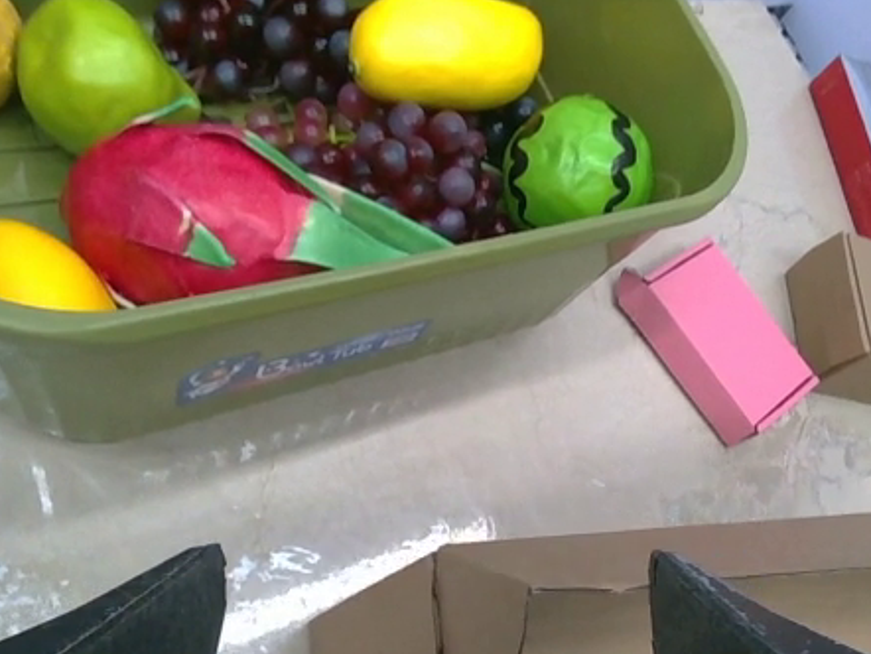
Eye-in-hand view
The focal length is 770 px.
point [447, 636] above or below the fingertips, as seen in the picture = below
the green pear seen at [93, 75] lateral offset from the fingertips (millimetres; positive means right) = -162
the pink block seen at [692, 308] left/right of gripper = right
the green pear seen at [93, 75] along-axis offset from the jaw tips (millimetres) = 270
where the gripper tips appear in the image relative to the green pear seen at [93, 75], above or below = below
